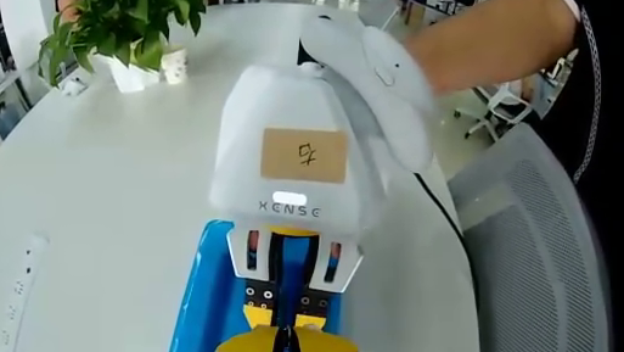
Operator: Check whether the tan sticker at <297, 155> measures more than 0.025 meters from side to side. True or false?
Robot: False.
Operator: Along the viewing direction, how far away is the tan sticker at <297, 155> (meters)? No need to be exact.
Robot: 0.07
